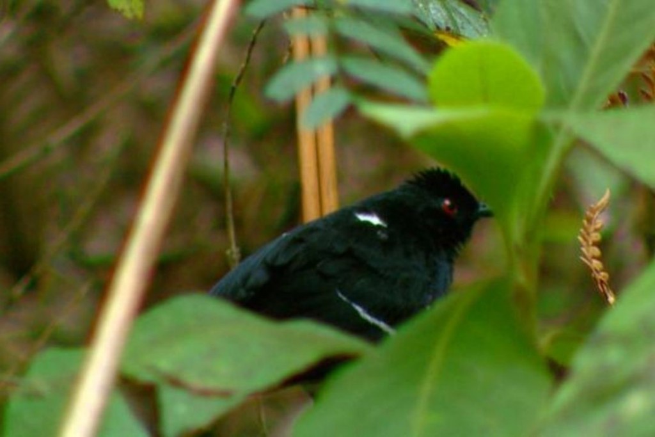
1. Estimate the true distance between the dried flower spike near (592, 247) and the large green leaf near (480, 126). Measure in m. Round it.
0.35m
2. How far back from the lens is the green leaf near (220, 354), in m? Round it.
0.97m
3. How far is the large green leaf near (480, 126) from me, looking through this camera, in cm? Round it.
97cm
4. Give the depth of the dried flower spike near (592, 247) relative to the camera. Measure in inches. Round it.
51in
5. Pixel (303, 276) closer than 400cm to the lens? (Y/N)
Y
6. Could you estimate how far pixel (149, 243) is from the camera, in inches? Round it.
36in
